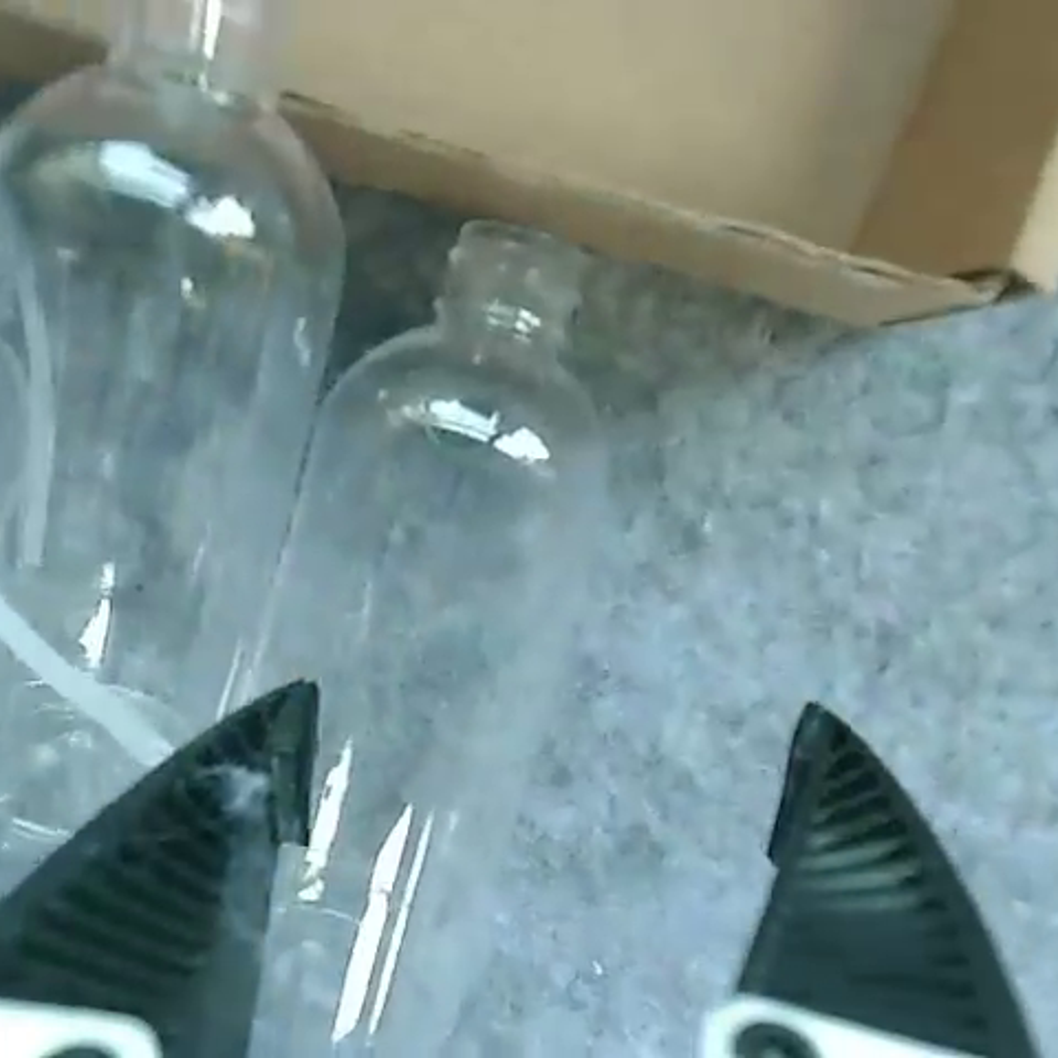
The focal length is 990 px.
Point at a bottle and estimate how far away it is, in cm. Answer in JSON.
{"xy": [428, 589], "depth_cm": 15.9}
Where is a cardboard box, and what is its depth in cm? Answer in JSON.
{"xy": [845, 159], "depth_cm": 15.0}
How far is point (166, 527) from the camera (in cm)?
15.9
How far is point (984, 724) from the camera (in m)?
0.157
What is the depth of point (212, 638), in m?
0.161
